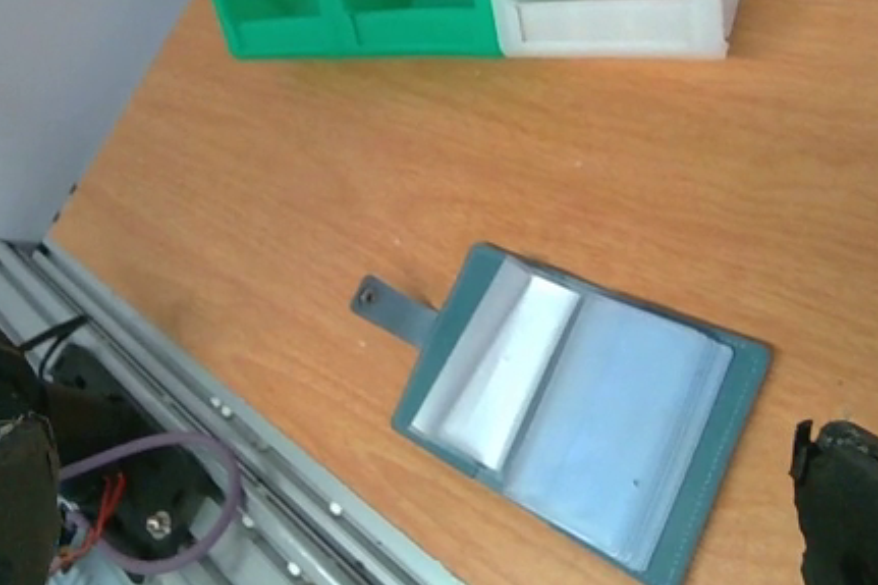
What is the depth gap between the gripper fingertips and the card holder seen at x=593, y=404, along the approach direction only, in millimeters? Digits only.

193

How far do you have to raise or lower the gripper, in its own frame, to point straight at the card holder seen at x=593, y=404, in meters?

down: 0.161

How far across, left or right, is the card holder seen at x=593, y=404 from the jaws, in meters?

right: 0.072

